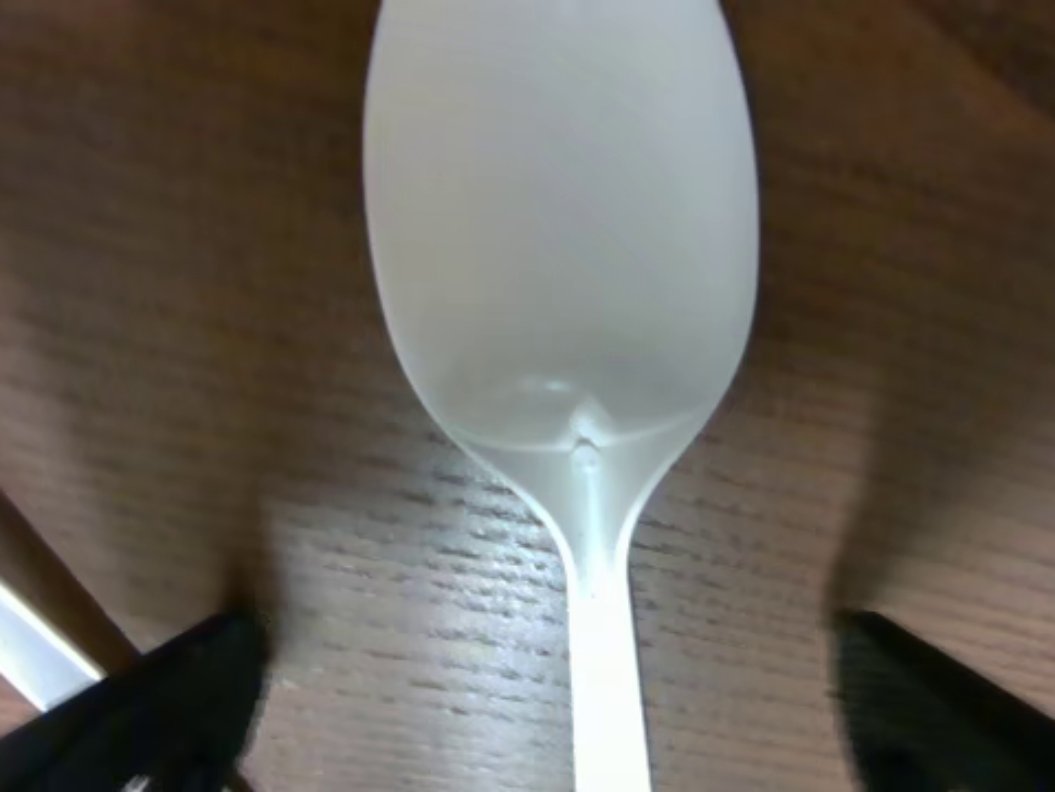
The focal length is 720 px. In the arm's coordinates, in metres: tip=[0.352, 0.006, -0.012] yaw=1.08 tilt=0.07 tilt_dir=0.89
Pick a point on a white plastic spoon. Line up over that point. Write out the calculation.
White plastic spoon: pixel (561, 185)
Spot straight below the gripper: (531, 635)
Gap right in the image ≈ 0.002 m
Gap up in the image ≈ 0.061 m
Image right, in the arm's axes = (cos(yaw), sin(yaw)) = (cos(1.08), sin(1.08)) = (0.471, 0.882)
Image up, in the arm's axes = (-sin(yaw), cos(yaw)) = (-0.882, 0.471)
Move = gap right × image right + gap up × image up = 0.002 × (0.471, 0.882) + 0.061 × (-0.882, 0.471) = (-0.053, 0.030) m
Goal = tip + move = (0.352, 0.006) + (-0.053, 0.030) = (0.299, 0.036) m
Distance to move = √((-0.053)² + 0.030²) = 0.061 m
Lined up before the move (within 0.02 m)? 0.061 ≥ 0.02, so no
